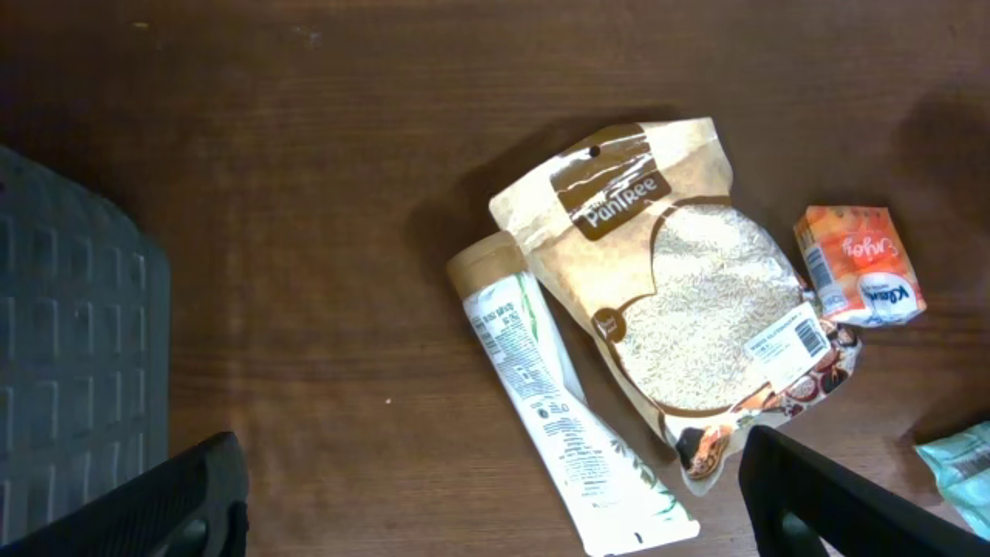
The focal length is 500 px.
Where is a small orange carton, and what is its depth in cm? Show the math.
Position in the image: (857, 262)
Edge pixels: (839, 206), (879, 325)
Apparent size = √((879 − 839)² + (325 − 206)²) = 126 px
Actual size ≈ 8.0 cm
Depth = focal length × actual size ÷ apparent size = 500 × 8.0 ÷ 126 = 31.7 cm
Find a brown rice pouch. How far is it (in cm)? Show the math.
Position in the image: (669, 273)
Edge pixels: (582, 141), (785, 420)
Apparent size = √((785 − 582)² + (420 − 141)²) = 345 px
Actual size ≈ 22.4 cm
Depth = focal length × actual size ÷ apparent size = 500 × 22.4 ÷ 345 = 32.5 cm
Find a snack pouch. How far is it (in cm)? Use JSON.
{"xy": [582, 211], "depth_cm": 33.8}
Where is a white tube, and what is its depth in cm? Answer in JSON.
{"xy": [630, 517], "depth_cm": 30.1}
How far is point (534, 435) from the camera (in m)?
0.317
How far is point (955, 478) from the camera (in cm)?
31.5
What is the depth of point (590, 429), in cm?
29.4
